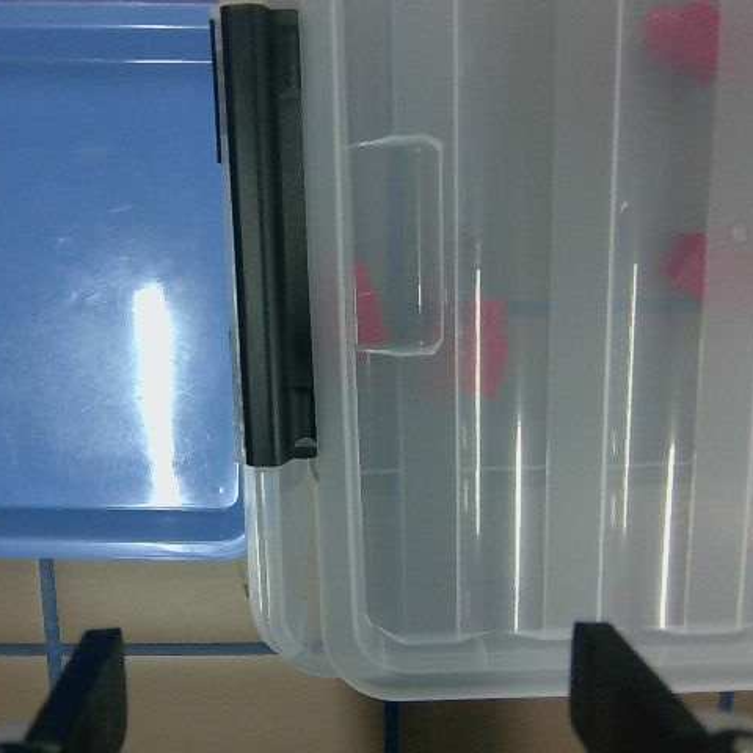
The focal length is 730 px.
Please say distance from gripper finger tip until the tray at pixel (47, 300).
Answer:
Approx. 14.0 inches
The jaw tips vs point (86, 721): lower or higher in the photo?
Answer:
Higher
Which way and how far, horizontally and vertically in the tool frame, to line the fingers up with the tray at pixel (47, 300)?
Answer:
Left 6.5 inches / up 2.9 inches
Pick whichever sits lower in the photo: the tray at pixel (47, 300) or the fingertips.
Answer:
The fingertips
